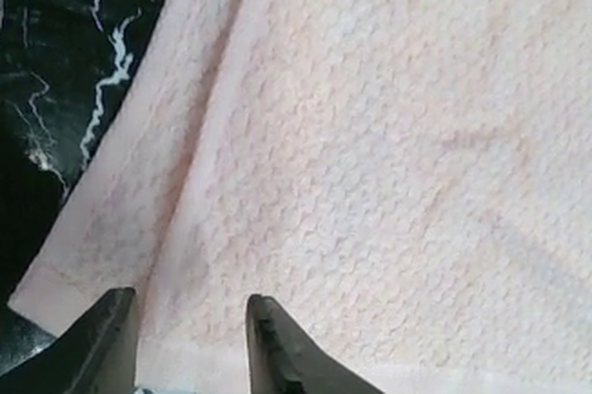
<question>How far left or right of the fingertips is the towel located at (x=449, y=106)?</question>
<answer>Should be 7.1 centimeters right.</answer>
<question>Can you tell how far the towel is from the camera?</question>
<answer>Roughly 19.8 centimeters.</answer>
